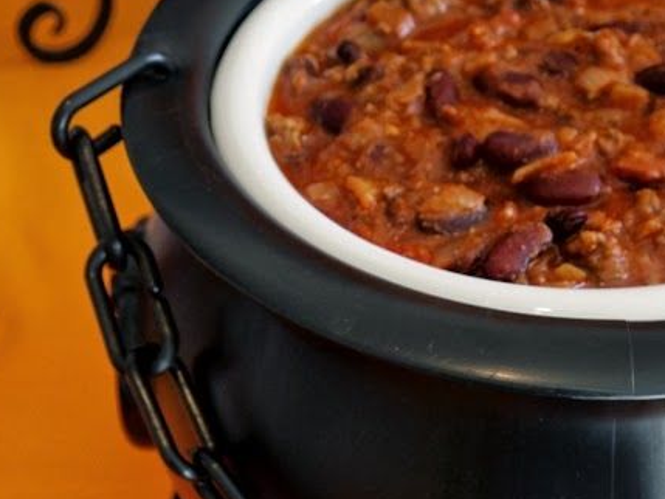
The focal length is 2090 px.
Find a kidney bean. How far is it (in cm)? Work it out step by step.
Location: (515, 147)
Edge pixels: (481, 152), (557, 144)
Apparent span = sqrt((557 - 481)**2 + (152 - 144)**2) = 76 px
True span ~ 1.6 cm
Distance from the camera = focal length * true span / apparent span = 2090 * 1.6 / 76 = 44.0 cm
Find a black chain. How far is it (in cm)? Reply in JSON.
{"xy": [174, 377], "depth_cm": 44.2}
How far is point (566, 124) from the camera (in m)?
0.47
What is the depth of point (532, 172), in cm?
44.5
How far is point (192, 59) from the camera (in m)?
0.47
